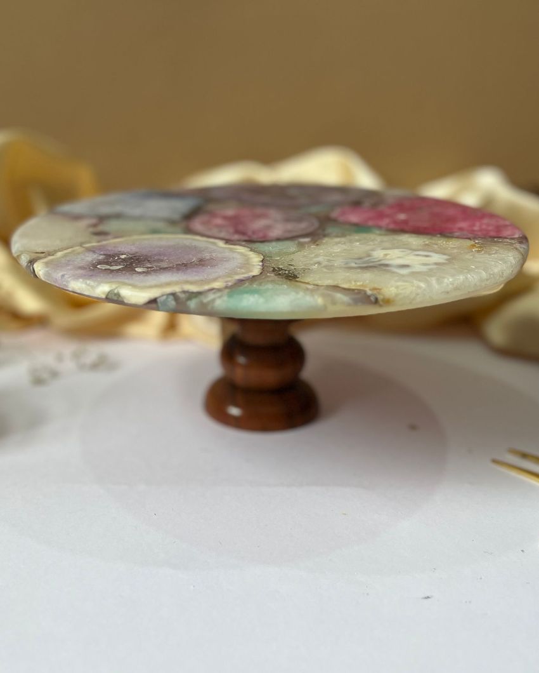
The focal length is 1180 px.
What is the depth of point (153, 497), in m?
0.670
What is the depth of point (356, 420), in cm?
75.9
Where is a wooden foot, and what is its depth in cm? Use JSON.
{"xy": [262, 379], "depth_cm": 74.1}
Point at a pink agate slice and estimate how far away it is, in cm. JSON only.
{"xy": [428, 218], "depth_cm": 71.2}
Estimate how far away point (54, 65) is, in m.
0.987
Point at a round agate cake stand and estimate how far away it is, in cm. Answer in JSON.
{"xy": [270, 269], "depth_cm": 61.3}
